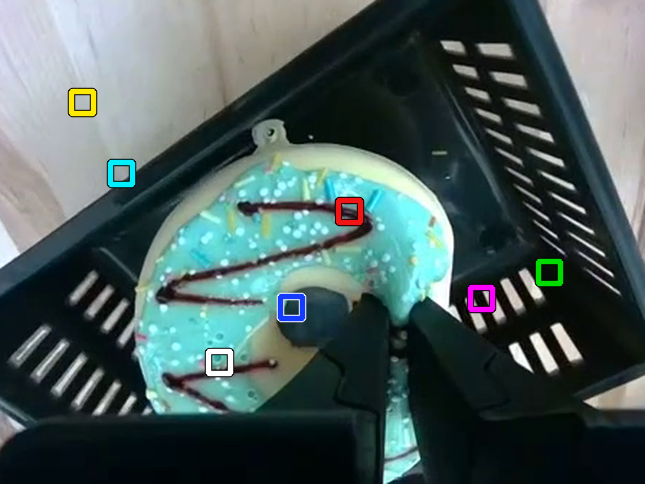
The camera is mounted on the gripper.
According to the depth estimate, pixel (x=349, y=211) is 9.2 cm from the camera.
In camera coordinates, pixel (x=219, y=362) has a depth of 10.1 cm.
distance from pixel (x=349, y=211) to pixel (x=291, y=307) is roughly 2.4 cm
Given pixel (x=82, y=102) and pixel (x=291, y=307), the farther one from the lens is pixel (x=82, y=102).
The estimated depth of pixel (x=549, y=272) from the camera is 14.0 cm.
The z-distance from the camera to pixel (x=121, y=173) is 15.1 cm.
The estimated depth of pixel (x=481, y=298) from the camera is 15.3 cm.
